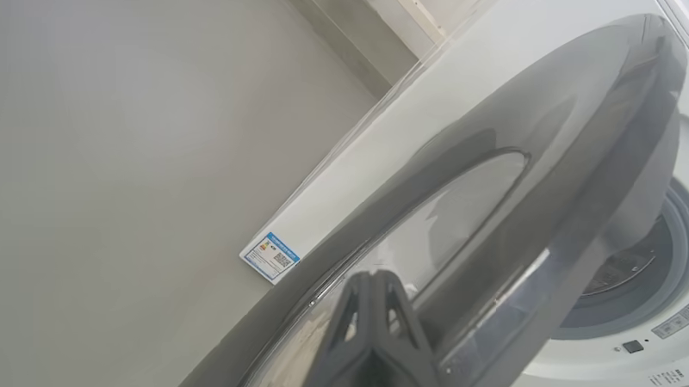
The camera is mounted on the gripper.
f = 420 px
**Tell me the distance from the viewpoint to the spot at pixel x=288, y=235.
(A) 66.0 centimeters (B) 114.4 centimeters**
(A)

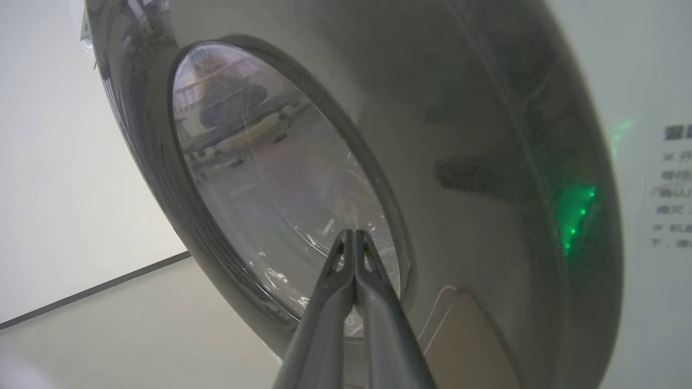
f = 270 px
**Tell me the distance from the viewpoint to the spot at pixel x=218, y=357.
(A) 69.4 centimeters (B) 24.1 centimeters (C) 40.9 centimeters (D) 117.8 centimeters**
(A)

